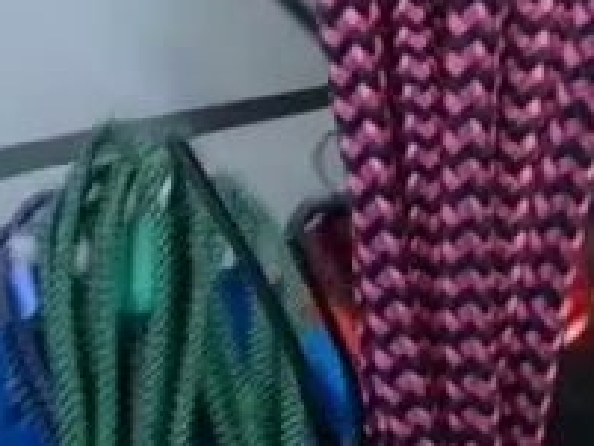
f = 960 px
How far away from the viewer does pixel [362, 1] sit (m)?
0.067 m.
Please identify which of pixel [51, 409] and pixel [226, 137] is nearest the camera.
Pixel [51, 409].
What is the direct line distance between pixel [51, 409] and pixel [320, 140] (m)?
1.678 m.
Which one is closer to the lens, pixel [99, 385] or pixel [320, 140], in this image?
Pixel [99, 385].
Find the depth of pixel [353, 25]. [m]
0.068 m.
In this picture, how far from the camera is pixel [435, 78] (m)?
0.069 m.
Give me the direct distance from pixel [99, 385] to pixel [226, 137]. [m]
1.629 m.
